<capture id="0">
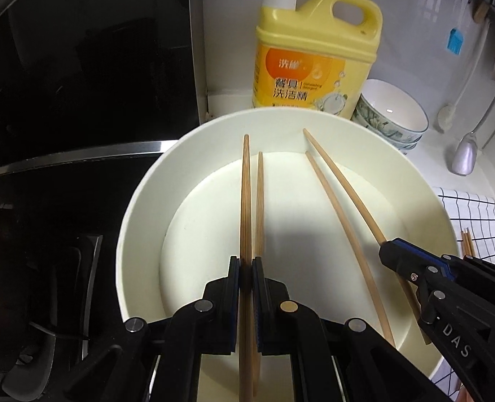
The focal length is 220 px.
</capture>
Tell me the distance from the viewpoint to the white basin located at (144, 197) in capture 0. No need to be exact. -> 0.15 m.
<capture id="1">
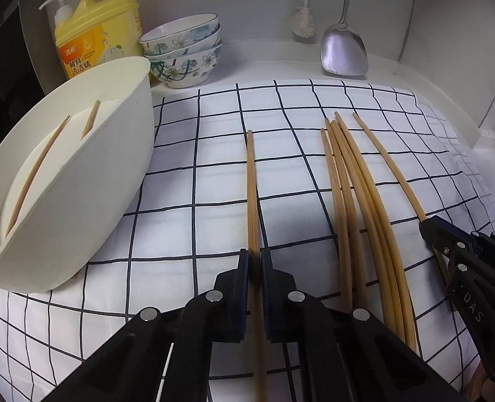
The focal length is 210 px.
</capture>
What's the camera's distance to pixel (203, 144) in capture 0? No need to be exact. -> 0.20 m.
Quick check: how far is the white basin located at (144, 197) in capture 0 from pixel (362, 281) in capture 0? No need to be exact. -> 0.20 m.
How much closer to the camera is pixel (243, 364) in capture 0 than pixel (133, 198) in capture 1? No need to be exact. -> 0.06 m.
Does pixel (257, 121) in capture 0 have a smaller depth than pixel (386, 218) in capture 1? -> No.
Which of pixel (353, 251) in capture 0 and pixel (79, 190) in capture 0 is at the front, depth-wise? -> Pixel (353, 251) in capture 0.
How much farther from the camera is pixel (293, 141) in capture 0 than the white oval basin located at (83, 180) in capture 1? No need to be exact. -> 0.16 m.
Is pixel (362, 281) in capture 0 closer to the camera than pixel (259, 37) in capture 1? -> Yes.
